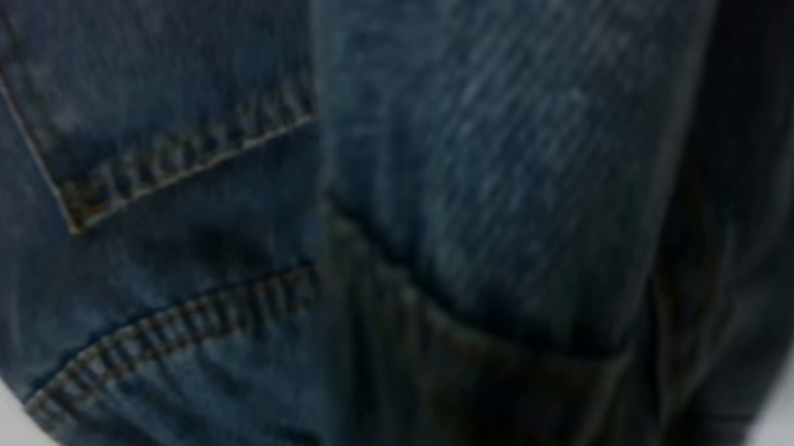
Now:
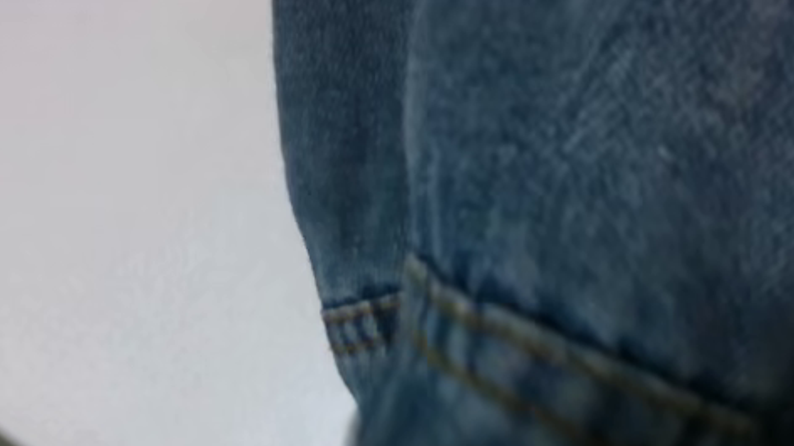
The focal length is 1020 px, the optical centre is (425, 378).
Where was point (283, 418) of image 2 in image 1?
out of view
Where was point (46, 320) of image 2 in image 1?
out of view
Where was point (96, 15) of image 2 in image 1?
out of view
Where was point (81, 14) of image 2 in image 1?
out of view
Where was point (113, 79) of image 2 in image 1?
out of view
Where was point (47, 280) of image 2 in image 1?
out of view
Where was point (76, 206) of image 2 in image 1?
out of view
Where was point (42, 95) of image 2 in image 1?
out of view
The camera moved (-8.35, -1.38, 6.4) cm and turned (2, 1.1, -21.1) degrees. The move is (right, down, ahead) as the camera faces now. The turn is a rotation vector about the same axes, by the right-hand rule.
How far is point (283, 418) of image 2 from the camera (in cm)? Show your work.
Match in image 1: out of view, so can't triangulate
Depth: about 22.4 cm
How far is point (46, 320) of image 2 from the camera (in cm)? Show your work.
Match in image 1: out of view, so can't triangulate
Depth: about 23.9 cm
